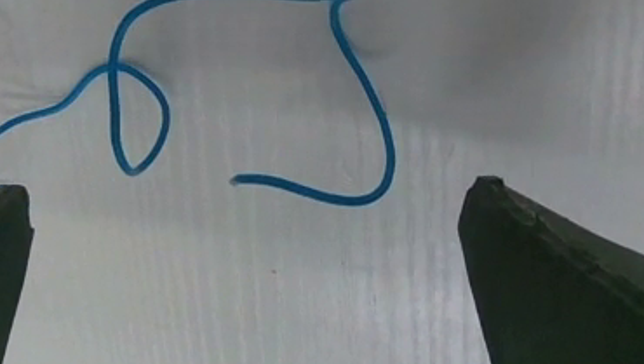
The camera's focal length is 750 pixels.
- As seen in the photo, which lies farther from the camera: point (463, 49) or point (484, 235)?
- Farther: point (463, 49)
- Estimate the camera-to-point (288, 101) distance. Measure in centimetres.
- Roughly 17.7 centimetres.
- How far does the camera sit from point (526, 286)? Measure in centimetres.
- 12.0 centimetres.
